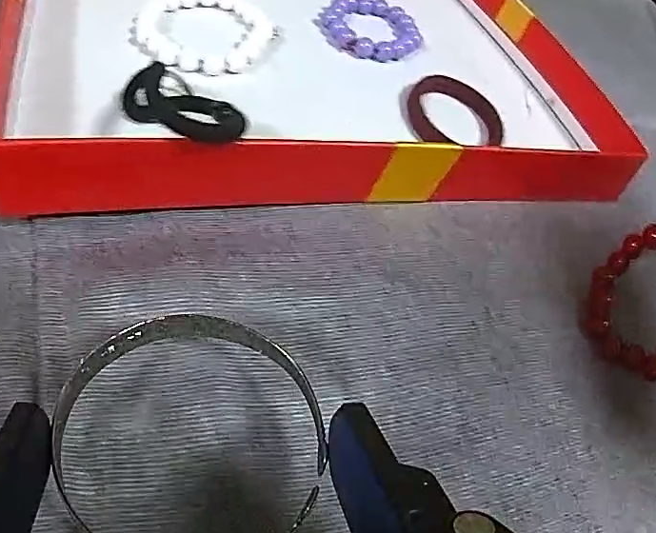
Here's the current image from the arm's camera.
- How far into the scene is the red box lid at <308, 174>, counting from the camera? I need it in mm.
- About 182 mm.
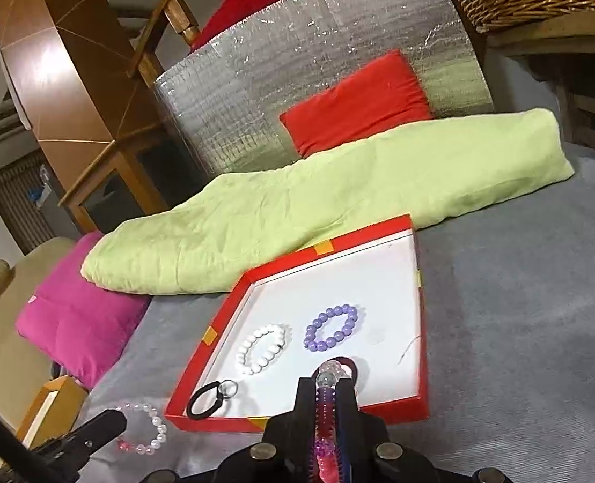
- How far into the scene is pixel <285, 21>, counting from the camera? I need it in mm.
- About 831 mm.
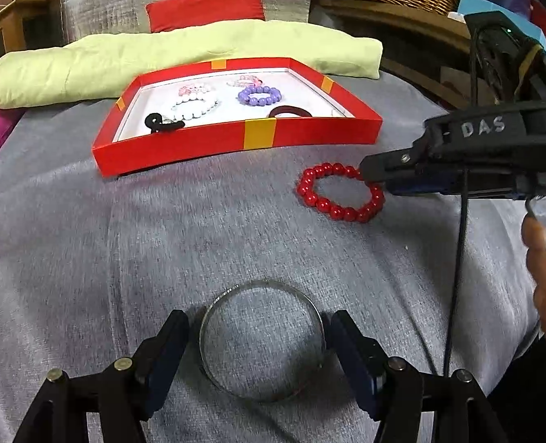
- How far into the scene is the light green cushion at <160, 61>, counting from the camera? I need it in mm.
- About 323 mm.
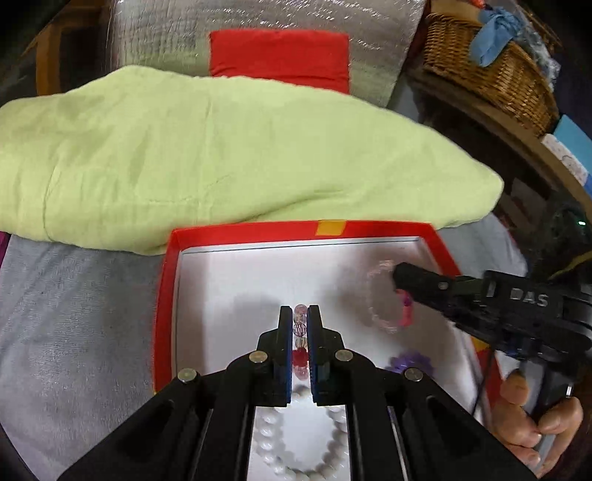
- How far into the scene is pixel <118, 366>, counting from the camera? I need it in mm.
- About 114 mm.
